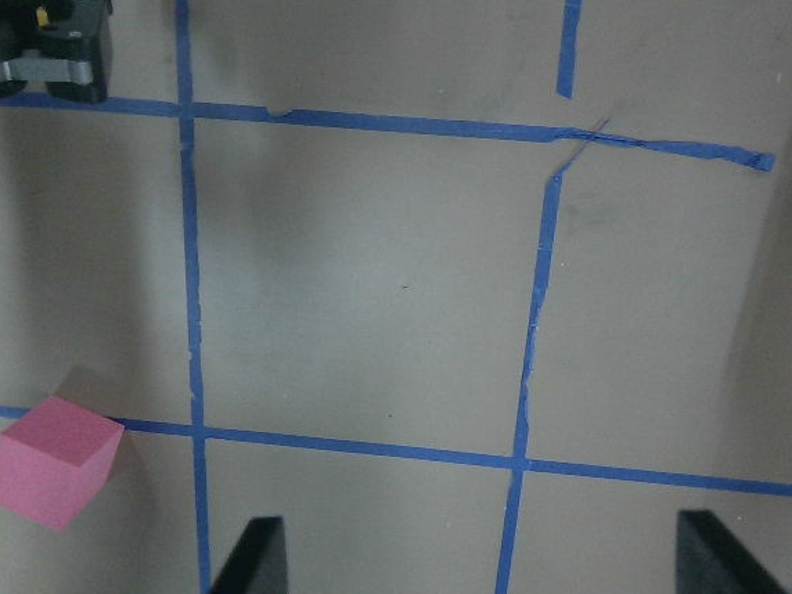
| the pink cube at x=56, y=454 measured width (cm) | 8.1 |
